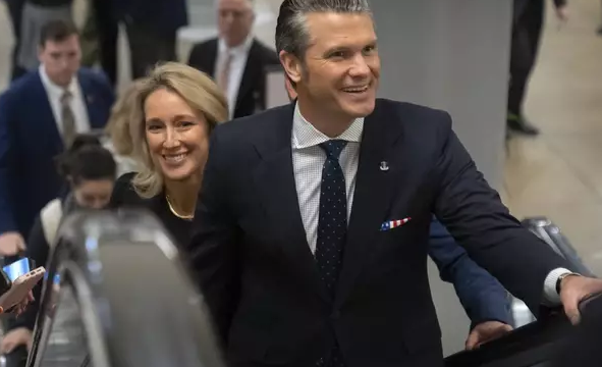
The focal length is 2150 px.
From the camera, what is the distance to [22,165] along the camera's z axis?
33.9ft

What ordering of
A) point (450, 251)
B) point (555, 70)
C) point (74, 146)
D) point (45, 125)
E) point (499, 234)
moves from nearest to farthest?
point (499, 234), point (450, 251), point (74, 146), point (45, 125), point (555, 70)

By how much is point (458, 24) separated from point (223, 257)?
9.93ft

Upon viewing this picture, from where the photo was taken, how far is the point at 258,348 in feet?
15.3

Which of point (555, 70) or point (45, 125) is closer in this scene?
point (45, 125)

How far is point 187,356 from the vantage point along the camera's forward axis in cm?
221

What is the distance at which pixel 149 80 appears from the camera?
629 centimetres

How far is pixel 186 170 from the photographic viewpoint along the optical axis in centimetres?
594

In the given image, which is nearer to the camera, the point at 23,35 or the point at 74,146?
the point at 74,146

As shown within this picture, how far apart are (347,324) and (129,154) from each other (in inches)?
115

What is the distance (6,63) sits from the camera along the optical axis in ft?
66.4

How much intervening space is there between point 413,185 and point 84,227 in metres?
1.97

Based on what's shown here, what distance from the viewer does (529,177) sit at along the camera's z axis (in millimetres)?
15379

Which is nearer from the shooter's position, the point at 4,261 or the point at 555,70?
the point at 4,261

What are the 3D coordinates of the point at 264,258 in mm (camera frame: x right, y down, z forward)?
(-78, 159, 4578)

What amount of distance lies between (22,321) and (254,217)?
251 cm

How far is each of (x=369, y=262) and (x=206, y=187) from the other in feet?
1.43

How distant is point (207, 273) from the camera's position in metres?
4.67

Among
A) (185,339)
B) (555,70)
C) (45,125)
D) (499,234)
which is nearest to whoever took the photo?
(185,339)

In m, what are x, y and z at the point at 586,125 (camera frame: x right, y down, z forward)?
(2.33, -0.47, 17.56)

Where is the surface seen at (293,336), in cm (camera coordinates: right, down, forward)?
(-2, 33, 457)

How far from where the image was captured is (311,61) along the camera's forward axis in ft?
14.7

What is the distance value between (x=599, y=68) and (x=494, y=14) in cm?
1303
